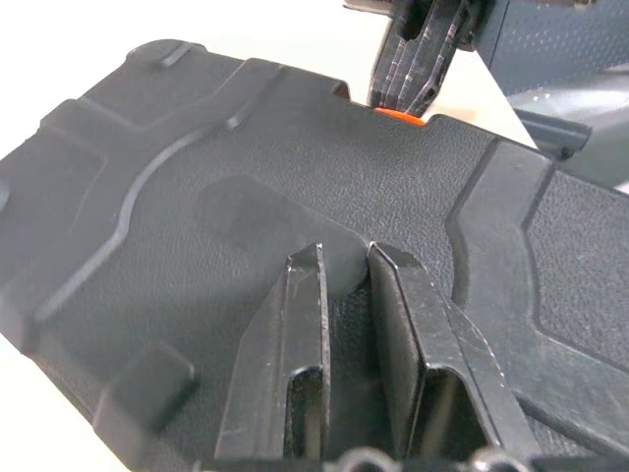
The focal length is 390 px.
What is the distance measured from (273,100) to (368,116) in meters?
0.04

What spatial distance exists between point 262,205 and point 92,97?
0.374 ft

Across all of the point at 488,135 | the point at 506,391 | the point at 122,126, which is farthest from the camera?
the point at 122,126

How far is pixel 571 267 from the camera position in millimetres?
102

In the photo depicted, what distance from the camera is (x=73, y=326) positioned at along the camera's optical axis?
113 mm

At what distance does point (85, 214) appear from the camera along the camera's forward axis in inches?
5.39

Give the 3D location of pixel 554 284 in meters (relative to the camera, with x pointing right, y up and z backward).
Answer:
(0.062, -0.012, -0.099)

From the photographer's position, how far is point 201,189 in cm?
13.8

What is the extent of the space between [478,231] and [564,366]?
0.04 metres

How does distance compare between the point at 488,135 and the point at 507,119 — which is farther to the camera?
the point at 507,119

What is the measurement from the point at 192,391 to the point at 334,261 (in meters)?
0.05

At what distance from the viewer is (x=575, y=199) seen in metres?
0.12

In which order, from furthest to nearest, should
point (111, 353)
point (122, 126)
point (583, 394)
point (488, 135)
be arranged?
1. point (122, 126)
2. point (488, 135)
3. point (111, 353)
4. point (583, 394)

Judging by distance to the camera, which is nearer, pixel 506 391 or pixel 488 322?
pixel 506 391

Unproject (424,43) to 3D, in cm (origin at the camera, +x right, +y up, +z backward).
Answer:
(4.5, 7.8, -15.7)

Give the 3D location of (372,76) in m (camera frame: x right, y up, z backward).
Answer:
(0.026, 0.070, -0.168)

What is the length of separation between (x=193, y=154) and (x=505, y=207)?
11.3 centimetres

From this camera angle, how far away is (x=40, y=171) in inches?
6.09

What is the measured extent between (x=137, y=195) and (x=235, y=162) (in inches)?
1.45

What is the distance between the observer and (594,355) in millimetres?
90

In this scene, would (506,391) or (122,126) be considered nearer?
(506,391)

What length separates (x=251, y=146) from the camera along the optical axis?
150mm

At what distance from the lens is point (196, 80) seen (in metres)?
0.18
